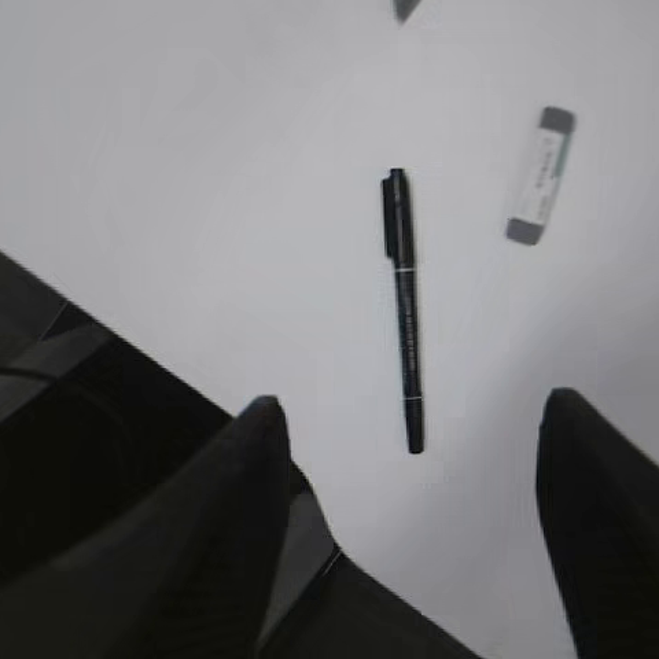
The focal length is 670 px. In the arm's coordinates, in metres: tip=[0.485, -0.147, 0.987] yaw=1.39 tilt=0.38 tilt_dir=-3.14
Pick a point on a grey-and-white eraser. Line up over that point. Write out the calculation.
Grey-and-white eraser: pixel (526, 225)
Going straight down, the gripper lands at: (441, 336)
Error right in the picture ≈ 0.040 m
Error up in the picture ≈ 0.052 m
Picture right, in the arm's axes = (cos(yaw), sin(yaw)) = (cos(1.39), sin(1.39)) = (0.180, 0.984)
Picture up, in the arm's axes = (-sin(yaw), cos(yaw)) = (-0.984, 0.180)
Move = error right × picture right + error up × picture up = 0.040 × (0.180, 0.984) + 0.052 × (-0.984, 0.180) = (-0.044, 0.049) m
New position = tip + move = (0.485, -0.147) + (-0.044, 0.049) = (0.441, -0.098) m
Length of the move = √((-0.044)² + 0.049²) = 0.066 m
Lined up already (within 0.02 m)? 0.066 ≥ 0.02, so no
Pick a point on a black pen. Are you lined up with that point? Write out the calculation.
Black pen: pixel (396, 188)
Going straight down, the gripper lands at: (441, 336)
Error right in the picture ≈ -0.021 m
Error up in the picture ≈ 0.070 m
Picture right, in the arm's axes = (cos(yaw), sin(yaw)) = (cos(1.39), sin(1.39)) = (0.180, 0.984)
Picture up, in the arm's axes = (-sin(yaw), cos(yaw)) = (-0.984, 0.180)
Move = error right × picture right + error up × picture up = -0.021 × (0.180, 0.984) + 0.070 × (-0.984, 0.180) = (-0.073, -0.008) m
New position = tip + move = (0.485, -0.147) + (-0.073, -0.008) = (0.412, -0.155) m
Length of the move = √((-0.073)² + (-0.008)²) = 0.073 m
Lined up (within 0.02 m)? 0.073 ≥ 0.02, so no
